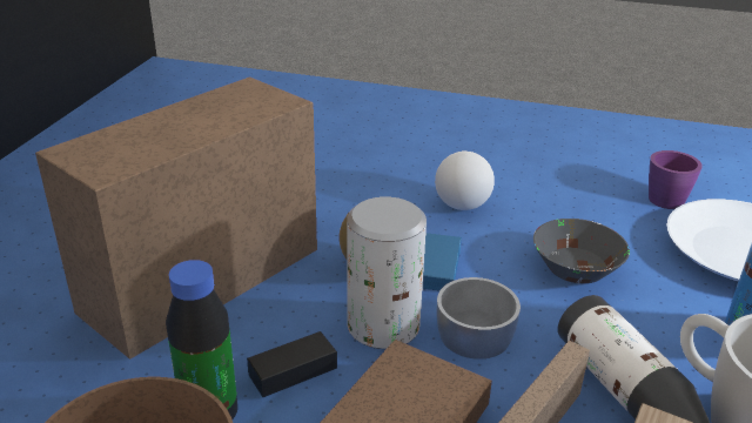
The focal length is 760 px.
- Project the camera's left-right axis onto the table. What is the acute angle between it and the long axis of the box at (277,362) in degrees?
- 31°
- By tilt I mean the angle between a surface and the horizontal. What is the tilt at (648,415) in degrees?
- 0°
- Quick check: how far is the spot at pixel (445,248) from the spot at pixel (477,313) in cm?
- 9.0cm
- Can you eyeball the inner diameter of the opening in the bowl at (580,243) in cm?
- 9.2cm
